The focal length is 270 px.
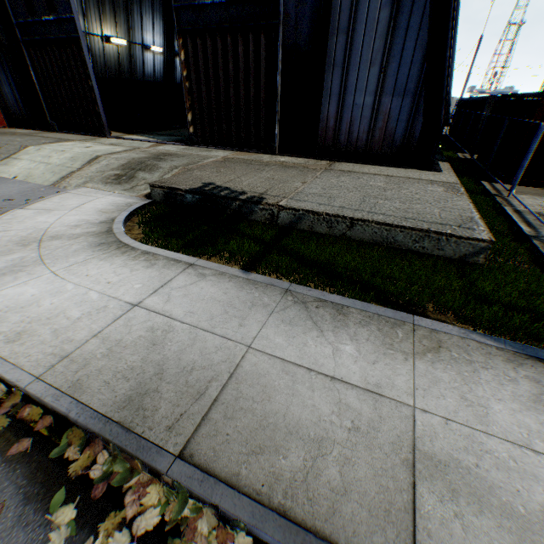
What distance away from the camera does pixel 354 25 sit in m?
9.03

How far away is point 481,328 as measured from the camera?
13.2 ft

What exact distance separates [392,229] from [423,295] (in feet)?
5.65

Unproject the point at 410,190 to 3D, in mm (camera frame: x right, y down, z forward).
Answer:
(3890, -2286, 7660)

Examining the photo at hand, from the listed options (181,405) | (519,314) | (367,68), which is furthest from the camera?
(367,68)

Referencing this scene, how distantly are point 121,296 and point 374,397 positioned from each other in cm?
375

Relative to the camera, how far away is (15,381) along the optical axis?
2.90 metres

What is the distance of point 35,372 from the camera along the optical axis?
2.99 metres

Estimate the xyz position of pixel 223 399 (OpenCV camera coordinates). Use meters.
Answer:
(-0.49, 1.30, 2.79)

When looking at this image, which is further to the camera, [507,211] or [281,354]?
[507,211]

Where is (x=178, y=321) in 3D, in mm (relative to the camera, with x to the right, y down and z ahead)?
(-1285, 680, 3721)

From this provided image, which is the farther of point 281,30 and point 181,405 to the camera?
point 281,30

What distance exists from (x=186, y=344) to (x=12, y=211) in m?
7.09

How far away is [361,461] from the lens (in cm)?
233

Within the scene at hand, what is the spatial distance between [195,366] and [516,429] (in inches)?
129

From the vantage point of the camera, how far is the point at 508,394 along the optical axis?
9.53ft

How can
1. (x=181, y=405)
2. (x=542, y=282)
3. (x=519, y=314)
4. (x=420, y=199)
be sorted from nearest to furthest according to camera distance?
1. (x=181, y=405)
2. (x=519, y=314)
3. (x=542, y=282)
4. (x=420, y=199)

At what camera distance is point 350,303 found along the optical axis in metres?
4.14

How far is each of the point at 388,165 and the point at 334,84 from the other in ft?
11.7

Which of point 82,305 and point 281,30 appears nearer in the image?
point 82,305

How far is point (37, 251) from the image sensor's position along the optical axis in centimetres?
527

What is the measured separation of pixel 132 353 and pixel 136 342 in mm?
161

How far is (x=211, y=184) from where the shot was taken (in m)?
7.68
